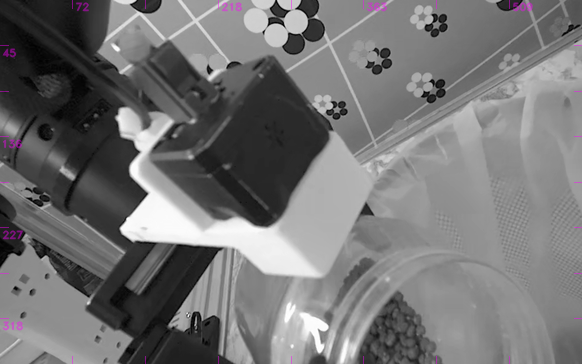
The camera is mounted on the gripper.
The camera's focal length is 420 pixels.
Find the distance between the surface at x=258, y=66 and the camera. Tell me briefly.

It's about 10.1 centimetres away.

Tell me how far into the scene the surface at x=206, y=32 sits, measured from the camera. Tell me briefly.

60.2 centimetres or so.

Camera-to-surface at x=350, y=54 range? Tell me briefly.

About 62.4 centimetres.

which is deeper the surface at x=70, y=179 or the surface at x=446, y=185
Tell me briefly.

That would be the surface at x=446, y=185.

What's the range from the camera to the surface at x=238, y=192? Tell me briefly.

I'd say 9.3 centimetres.

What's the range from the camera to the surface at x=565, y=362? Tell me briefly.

Maybe 35.3 centimetres.

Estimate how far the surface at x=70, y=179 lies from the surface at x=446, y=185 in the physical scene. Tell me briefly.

Around 20.0 centimetres, point to point.

